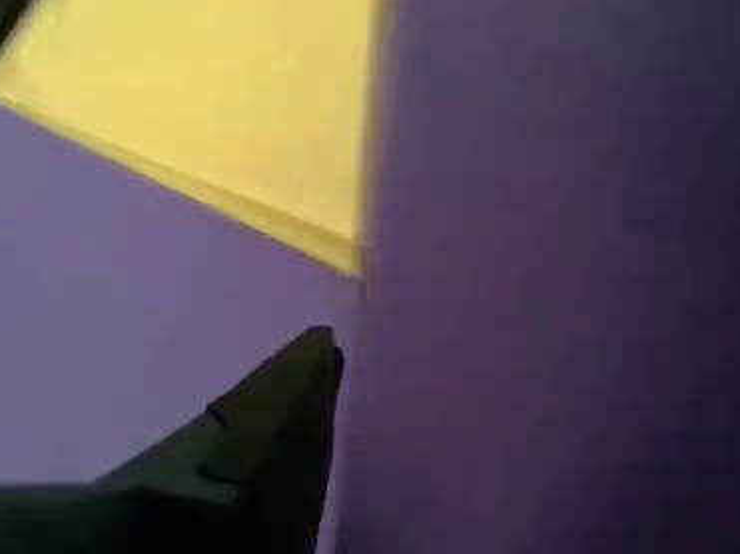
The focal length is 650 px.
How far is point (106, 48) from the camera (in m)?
0.371
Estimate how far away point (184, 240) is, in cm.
35.0
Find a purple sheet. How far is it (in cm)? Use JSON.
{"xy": [50, 305], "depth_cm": 33.9}
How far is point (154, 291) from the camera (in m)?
0.343
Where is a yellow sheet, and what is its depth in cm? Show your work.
Position in the image: (188, 54)
Edge pixels: (5, 49), (367, 78)
Size in pixels = sqrt((367 - 5)^2 + (78 - 49)^2) = 363 px
Real size ≈ 20.9 cm
Distance from the camera = focal length * real size / size in pixels = 650 * 20.9 / 363 = 37.4 cm
